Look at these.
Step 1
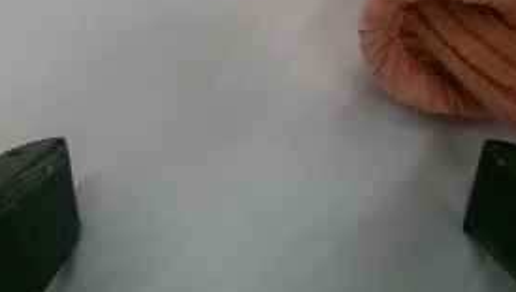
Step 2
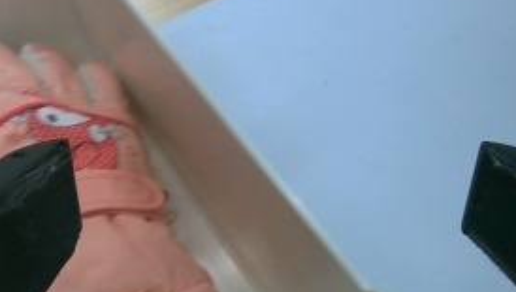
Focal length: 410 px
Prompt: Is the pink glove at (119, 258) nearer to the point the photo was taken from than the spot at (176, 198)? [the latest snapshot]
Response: yes

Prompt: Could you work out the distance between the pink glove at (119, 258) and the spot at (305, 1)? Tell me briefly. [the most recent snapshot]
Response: Straight line: 29.8 cm.

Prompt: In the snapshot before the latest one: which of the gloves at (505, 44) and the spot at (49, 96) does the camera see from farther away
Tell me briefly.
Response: The spot at (49, 96) is more distant.

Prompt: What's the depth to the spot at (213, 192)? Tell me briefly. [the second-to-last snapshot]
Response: The spot at (213, 192) sits about 10.0 cm away.

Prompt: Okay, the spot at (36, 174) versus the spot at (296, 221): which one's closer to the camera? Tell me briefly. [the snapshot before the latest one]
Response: That would be the spot at (36, 174).

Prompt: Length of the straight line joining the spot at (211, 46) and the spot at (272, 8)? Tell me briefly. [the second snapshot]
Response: I'd say 7.1 cm.

